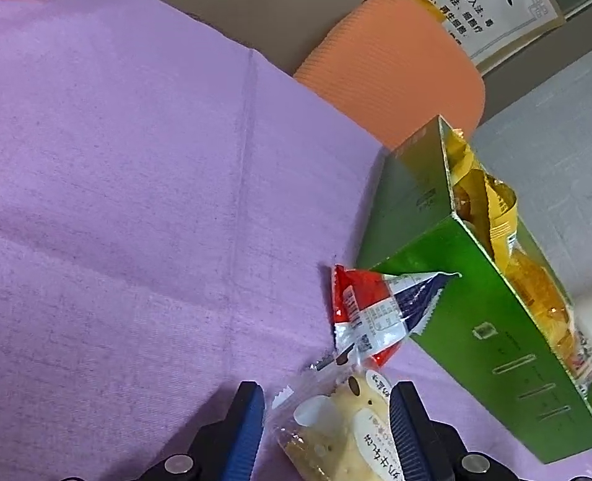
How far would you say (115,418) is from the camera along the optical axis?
0.09 m

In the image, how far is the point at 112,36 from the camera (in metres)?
0.19

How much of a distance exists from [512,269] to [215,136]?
0.21m

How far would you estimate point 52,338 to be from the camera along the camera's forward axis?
0.302ft

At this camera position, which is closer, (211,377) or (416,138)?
(211,377)

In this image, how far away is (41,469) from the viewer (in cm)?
6.9

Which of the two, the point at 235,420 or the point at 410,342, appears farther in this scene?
the point at 410,342

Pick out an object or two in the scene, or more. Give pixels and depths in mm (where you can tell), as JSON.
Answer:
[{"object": "green box", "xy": [488, 330], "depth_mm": 193}, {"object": "purple cloth", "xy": [49, 231], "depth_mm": 109}, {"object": "clear-wrapped cookie packet", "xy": [346, 454]}]

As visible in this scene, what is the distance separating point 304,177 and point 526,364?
18.3 centimetres

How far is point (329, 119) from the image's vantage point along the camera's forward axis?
31.6cm

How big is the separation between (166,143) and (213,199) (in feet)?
0.12

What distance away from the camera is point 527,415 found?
0.729 feet

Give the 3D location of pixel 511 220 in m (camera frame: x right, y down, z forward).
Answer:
(0.127, -0.015, 0.201)

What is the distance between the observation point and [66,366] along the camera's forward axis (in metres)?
0.09

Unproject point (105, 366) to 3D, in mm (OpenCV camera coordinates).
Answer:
(-57, 35, 99)

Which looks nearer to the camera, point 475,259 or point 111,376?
point 111,376

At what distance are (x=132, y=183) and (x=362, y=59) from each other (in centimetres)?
51.1

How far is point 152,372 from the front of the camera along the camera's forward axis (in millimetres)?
107
